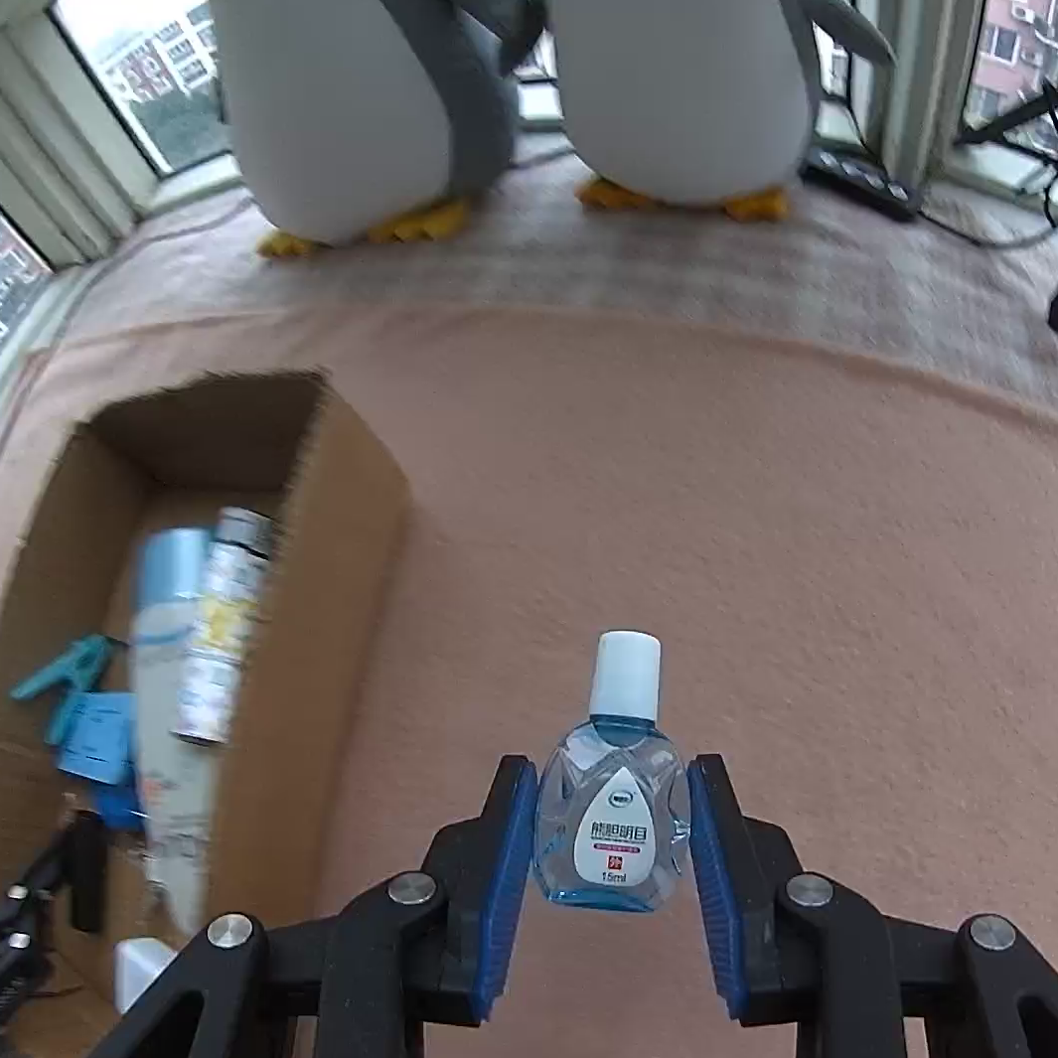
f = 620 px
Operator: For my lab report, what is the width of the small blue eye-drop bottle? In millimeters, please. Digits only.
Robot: 26
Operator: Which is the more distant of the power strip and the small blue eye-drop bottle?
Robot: power strip
